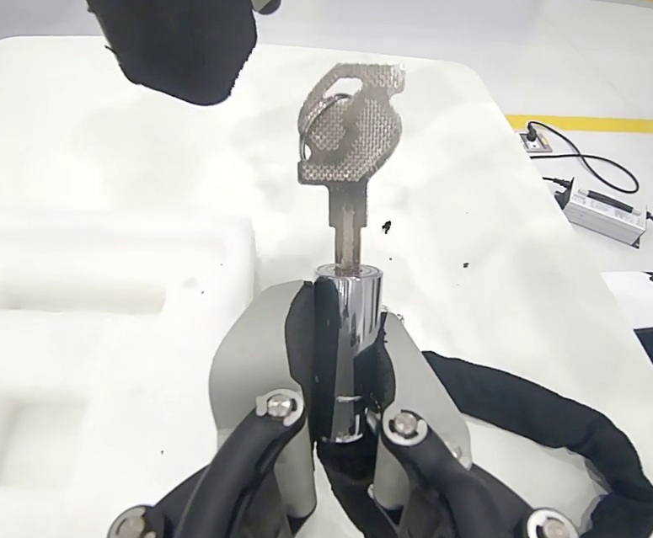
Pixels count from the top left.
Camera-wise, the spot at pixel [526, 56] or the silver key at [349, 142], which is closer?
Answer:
The silver key at [349, 142]
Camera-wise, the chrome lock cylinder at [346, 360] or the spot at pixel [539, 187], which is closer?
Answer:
The chrome lock cylinder at [346, 360]
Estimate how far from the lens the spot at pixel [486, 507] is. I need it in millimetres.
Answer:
64 millimetres
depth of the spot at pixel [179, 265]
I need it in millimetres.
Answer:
263 millimetres
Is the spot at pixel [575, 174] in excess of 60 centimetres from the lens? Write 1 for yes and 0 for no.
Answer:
1
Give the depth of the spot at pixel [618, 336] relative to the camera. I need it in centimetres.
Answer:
29.6 centimetres
